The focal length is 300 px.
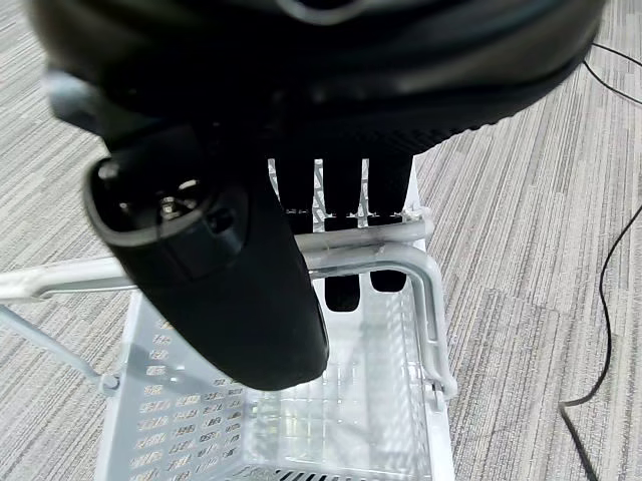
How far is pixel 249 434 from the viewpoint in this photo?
15.82 inches

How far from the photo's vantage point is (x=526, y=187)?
0.797 m

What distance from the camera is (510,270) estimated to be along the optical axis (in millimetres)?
686

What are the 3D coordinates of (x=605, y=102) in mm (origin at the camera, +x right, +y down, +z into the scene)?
(877, -450, 922)

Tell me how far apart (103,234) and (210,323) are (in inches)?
1.06

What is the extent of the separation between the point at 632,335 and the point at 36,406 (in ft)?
4.081

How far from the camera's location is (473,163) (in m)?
0.853

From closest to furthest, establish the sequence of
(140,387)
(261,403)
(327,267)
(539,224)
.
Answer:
(327,267), (140,387), (261,403), (539,224)

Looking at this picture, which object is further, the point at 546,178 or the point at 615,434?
the point at 546,178

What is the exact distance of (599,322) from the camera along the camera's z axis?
0.613 meters

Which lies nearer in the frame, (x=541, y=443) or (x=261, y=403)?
(x=261, y=403)

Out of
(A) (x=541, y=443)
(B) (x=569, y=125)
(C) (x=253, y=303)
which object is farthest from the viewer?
(B) (x=569, y=125)

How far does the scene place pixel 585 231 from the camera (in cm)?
72.0

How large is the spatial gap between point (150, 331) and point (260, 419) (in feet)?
0.791

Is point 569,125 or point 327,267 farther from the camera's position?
point 569,125

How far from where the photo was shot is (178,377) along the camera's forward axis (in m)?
0.265

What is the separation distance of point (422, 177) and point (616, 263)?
1.553 ft

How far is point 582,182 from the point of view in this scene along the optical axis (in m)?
0.792

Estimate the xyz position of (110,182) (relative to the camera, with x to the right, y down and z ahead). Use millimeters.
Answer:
(-42, -13, 61)

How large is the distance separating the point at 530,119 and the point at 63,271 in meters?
1.152

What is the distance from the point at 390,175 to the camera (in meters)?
0.106

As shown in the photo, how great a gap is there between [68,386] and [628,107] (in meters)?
1.673

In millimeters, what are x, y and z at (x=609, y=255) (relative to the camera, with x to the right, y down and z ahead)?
(657, 13, 685)
